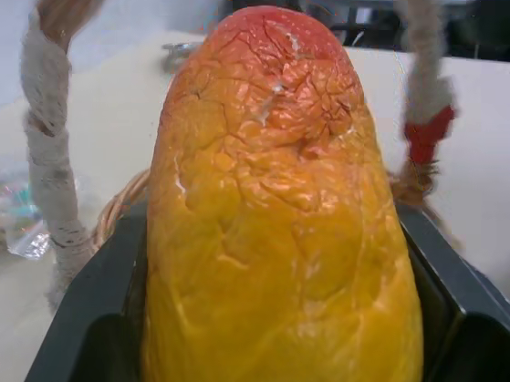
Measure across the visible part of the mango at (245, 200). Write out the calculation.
True size: about 4.5 cm
Edges: (149, 200), (392, 200)
Size in the image = 392 - 149 = 243 px
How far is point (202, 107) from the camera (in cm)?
6.8
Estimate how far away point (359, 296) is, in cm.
5.7
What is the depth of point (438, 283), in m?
0.061
